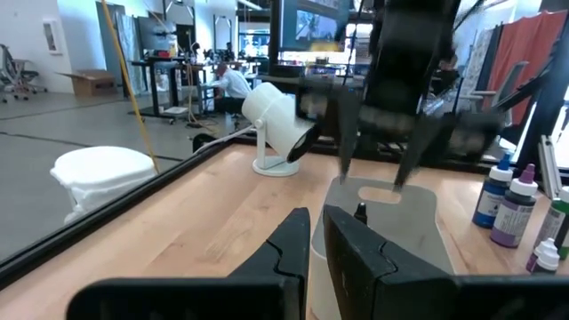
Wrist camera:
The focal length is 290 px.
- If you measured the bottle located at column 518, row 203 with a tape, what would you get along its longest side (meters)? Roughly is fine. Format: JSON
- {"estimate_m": 0.12}
